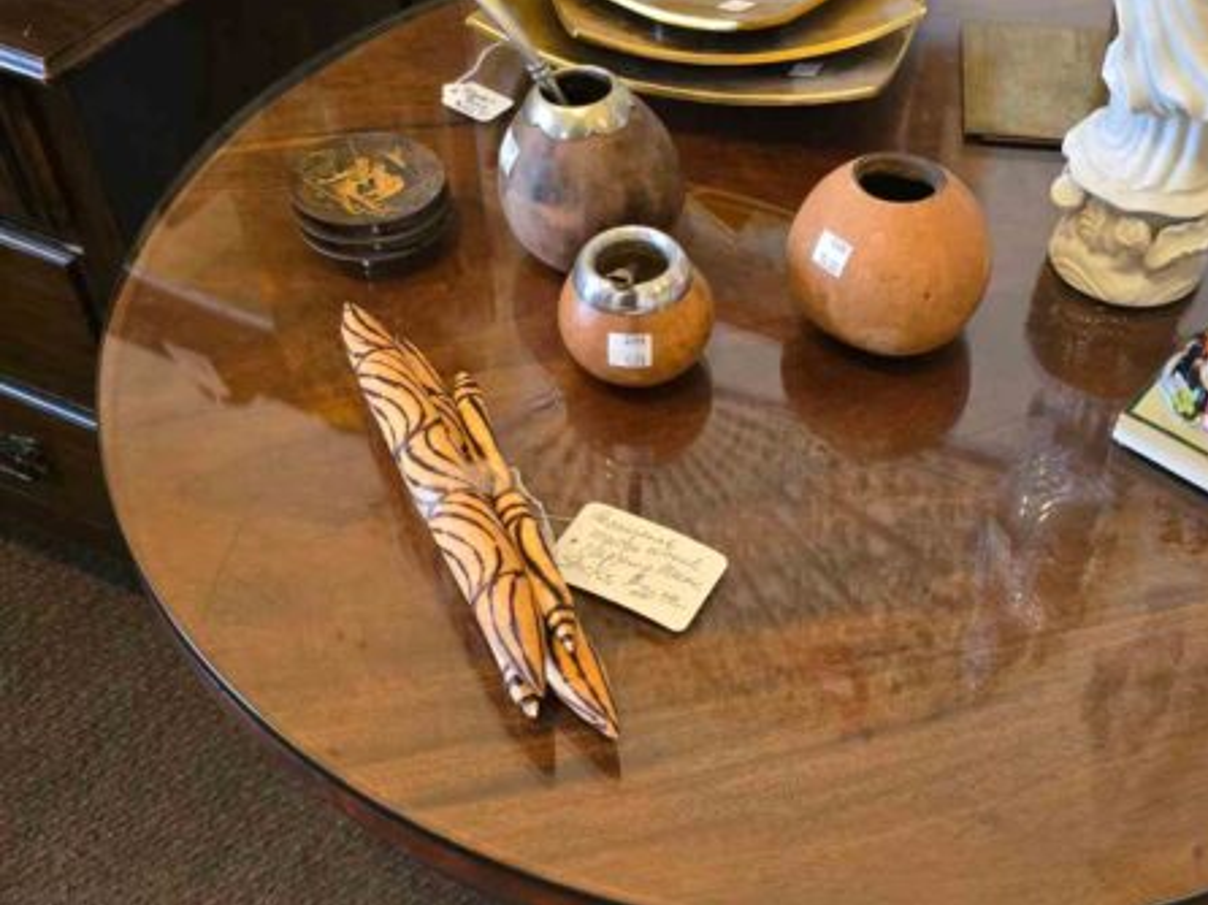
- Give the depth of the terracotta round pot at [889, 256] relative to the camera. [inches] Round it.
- 51 in
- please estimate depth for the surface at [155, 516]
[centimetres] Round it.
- 124 cm
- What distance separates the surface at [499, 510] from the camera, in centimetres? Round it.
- 123 cm
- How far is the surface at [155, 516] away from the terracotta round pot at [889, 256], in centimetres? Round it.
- 42 cm
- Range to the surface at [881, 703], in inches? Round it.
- 46 in
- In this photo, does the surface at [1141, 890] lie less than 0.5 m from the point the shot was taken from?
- no
